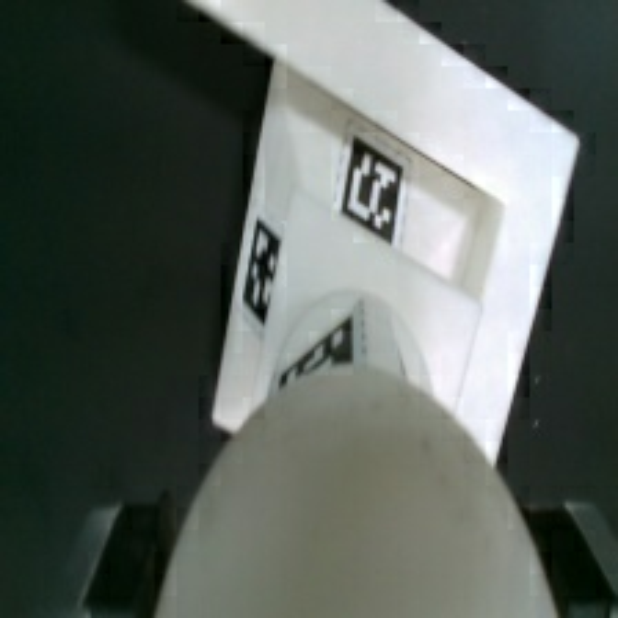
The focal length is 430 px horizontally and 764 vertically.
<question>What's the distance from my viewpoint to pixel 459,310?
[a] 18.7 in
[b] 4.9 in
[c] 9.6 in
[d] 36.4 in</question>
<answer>b</answer>
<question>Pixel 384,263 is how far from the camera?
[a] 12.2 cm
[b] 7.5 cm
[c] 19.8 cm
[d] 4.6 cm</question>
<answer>a</answer>
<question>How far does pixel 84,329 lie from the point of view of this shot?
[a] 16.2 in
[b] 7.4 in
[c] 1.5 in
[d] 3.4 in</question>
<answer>b</answer>
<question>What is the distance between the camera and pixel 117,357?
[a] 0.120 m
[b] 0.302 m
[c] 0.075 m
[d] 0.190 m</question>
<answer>d</answer>
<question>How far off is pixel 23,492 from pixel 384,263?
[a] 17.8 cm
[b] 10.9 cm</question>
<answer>a</answer>
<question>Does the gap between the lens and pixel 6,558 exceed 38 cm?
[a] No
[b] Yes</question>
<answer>a</answer>
